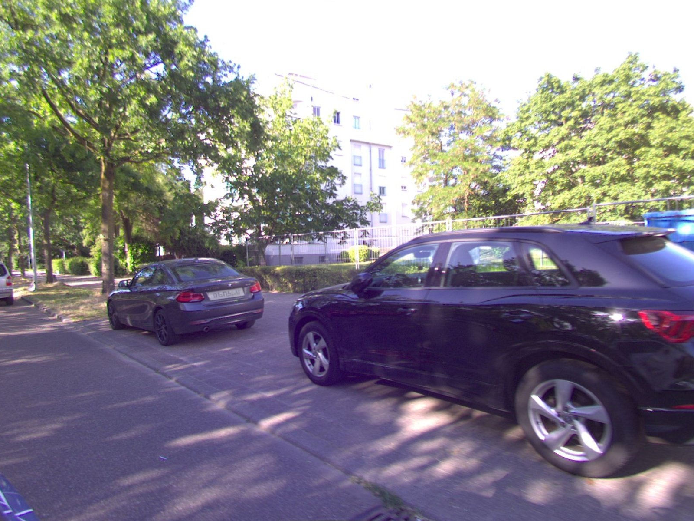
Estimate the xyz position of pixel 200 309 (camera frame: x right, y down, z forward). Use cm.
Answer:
(-238, 77, 694)

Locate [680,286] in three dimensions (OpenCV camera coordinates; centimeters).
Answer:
(188, 14, 251)

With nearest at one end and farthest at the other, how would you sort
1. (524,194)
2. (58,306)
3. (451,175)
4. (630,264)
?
(630,264) < (58,306) < (524,194) < (451,175)

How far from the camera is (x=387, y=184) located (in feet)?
150

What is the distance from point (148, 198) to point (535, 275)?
1055 inches

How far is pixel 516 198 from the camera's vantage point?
28206 millimetres

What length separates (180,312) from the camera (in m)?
6.87

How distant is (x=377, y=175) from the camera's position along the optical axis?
4491 cm

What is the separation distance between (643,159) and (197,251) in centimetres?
2803

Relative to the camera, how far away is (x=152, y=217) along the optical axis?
92.5 ft

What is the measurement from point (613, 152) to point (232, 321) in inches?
925

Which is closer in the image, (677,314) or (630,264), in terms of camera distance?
(677,314)

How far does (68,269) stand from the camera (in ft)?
136

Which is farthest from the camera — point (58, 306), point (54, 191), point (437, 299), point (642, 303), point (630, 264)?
point (54, 191)

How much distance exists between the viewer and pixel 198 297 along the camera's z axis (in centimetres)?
702

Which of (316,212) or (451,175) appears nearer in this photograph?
(316,212)

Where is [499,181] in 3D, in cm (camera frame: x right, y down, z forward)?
(928, -468, 2678)

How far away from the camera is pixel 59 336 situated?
29.5 ft

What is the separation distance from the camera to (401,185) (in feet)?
153

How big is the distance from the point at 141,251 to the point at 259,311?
2607 centimetres

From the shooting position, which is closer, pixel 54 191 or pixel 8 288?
pixel 8 288

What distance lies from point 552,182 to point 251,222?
63.0 ft

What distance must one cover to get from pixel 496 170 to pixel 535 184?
7.50m
